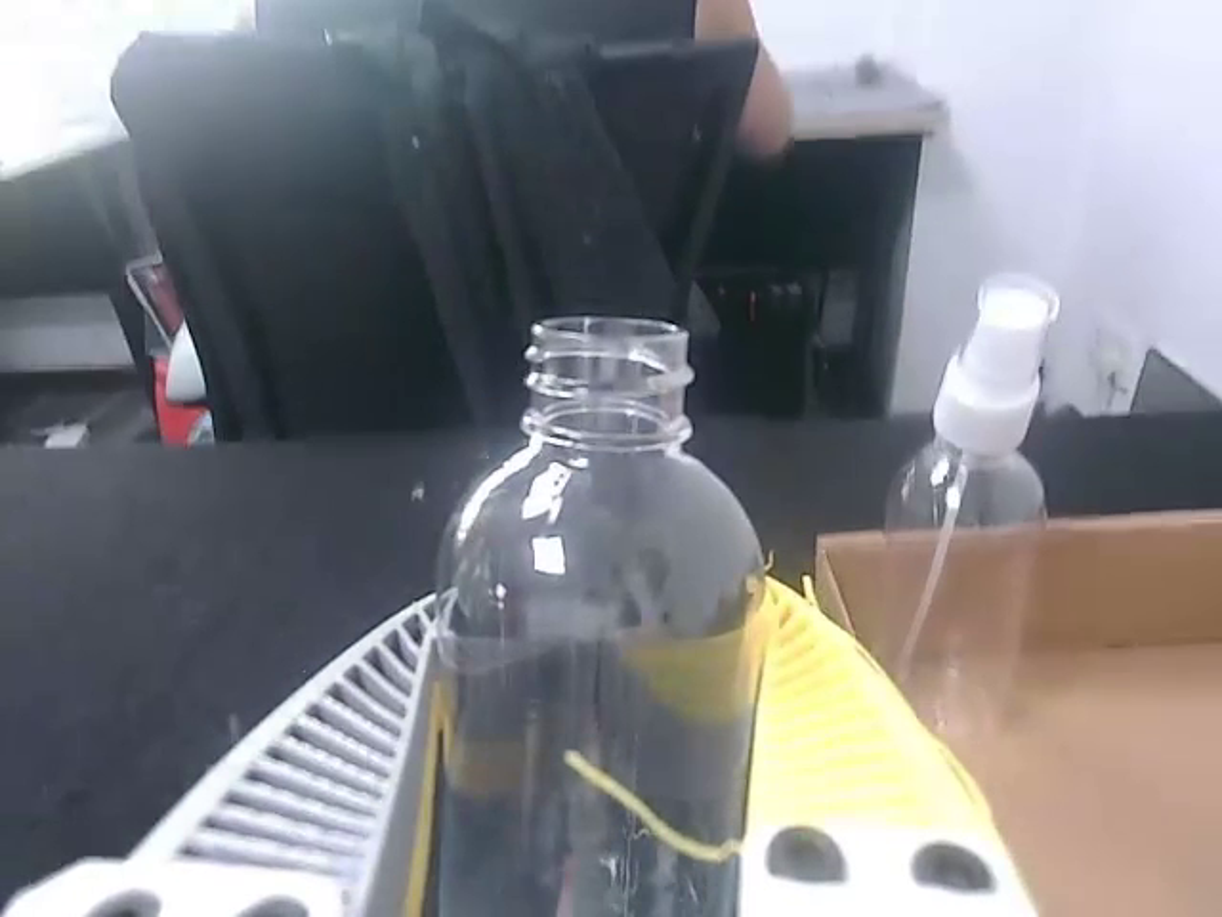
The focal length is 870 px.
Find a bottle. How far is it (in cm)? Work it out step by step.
Pixel: (600, 568)
Opposite edges: (440, 617), (764, 617)
Size in pixels = 764 - 440 = 324 px
Real size ≈ 4.0 cm
Depth = focal length · real size / size in pixels = 870 · 4.0 / 324 = 10.7 cm
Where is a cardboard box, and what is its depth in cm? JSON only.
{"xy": [1100, 774], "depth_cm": 27.0}
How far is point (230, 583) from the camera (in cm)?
37.7
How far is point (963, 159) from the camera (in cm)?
153.9
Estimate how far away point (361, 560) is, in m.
0.386
